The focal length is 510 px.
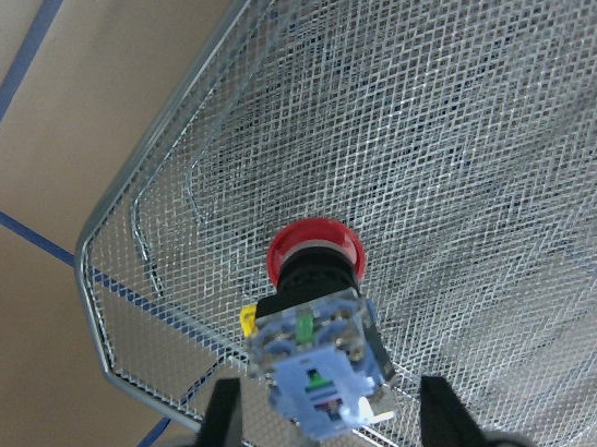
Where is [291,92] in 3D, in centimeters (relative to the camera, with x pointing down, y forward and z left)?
(-7.2, 27.8, 0.4)

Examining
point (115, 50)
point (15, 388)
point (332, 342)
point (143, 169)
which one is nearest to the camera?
point (332, 342)

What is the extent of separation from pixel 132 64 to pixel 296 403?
251 mm

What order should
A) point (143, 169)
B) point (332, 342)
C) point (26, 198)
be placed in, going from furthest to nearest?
point (26, 198)
point (143, 169)
point (332, 342)

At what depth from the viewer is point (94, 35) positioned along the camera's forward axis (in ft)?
1.039

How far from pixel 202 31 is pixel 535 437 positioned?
0.326m

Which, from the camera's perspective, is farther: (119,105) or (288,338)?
(119,105)

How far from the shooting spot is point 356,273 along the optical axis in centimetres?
19.6

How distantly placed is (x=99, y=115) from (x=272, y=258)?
0.198 meters

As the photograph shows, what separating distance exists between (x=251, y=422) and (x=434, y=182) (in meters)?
0.150

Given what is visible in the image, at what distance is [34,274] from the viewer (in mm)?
395

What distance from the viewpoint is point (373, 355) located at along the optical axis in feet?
0.517

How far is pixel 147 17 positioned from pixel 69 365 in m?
0.296

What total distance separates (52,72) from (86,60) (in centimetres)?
2.5

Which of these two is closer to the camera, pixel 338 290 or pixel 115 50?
pixel 338 290

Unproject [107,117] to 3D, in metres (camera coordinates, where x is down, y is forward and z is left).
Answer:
(-0.071, 0.339, 0.128)

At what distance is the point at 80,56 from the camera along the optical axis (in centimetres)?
32.3

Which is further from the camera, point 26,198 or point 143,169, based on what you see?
point 26,198

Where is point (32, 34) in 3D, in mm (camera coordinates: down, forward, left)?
(-120, 318, 168)

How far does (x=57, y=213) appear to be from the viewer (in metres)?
0.371

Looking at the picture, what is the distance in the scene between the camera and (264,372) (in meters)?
0.157

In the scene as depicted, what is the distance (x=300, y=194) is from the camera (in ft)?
0.885

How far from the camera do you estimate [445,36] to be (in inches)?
9.06
